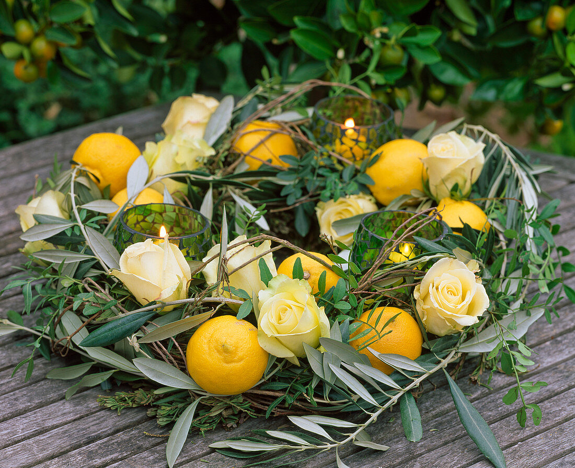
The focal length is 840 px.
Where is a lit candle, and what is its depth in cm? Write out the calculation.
Position in the image: (351, 143)
Opposite edges: (347, 118), (354, 160)
Size in the image = √((354 − 347)² + (160 − 118)²) = 43 px
True size ≈ 4.2 cm
Distance = focal length × true size ÷ size in the image = 840 × 4.2 ÷ 43 = 82.0 cm
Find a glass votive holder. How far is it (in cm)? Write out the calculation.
Position in the image: (384, 231)
Opposite edges: (352, 247), (444, 223)
Size in the image = √((444 − 352)² + (247 − 223)²) = 95 px
True size ≈ 8.0 cm
Distance = focal length × true size ÷ size in the image = 840 × 8.0 ÷ 95 = 70.7 cm
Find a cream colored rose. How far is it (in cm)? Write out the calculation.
Position in the image: (289, 318)
Opposite edges: (283, 275), (297, 364)
Size in the image = √((297 − 283)² + (364 − 275)²) = 90 px
True size ≈ 6.9 cm
Distance = focal length × true size ÷ size in the image = 840 × 6.9 ÷ 90 = 64.4 cm
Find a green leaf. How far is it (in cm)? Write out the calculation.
Position in the image: (496, 331)
Opposite edges: (460, 351), (544, 310)
Size in the image = √((544 − 460)² + (351 − 310)²) = 93 px
True size ≈ 7.6 cm
Distance = focal length × true size ÷ size in the image = 840 × 7.6 ÷ 93 = 68.6 cm
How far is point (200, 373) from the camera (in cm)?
62.9
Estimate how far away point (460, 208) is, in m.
0.750
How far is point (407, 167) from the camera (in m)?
0.789
